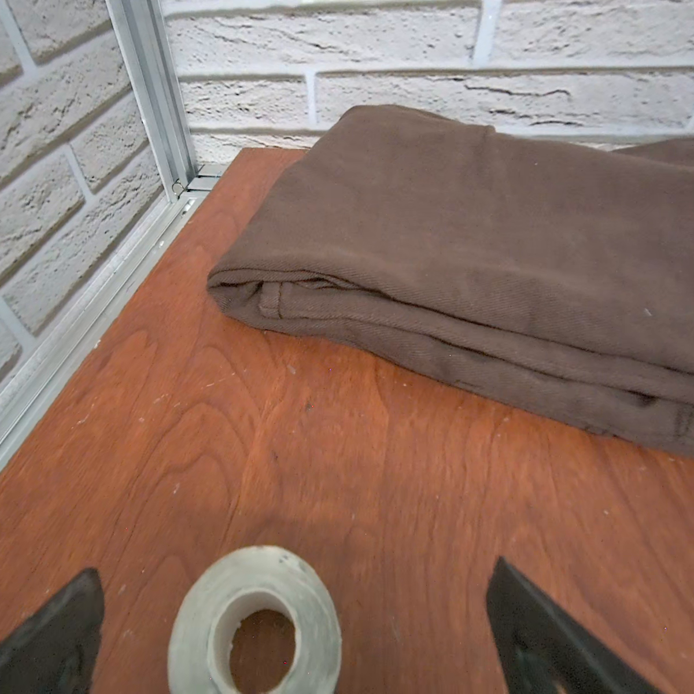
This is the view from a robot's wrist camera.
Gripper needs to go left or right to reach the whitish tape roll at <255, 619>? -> left
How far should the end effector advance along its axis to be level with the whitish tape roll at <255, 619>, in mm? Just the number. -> 30
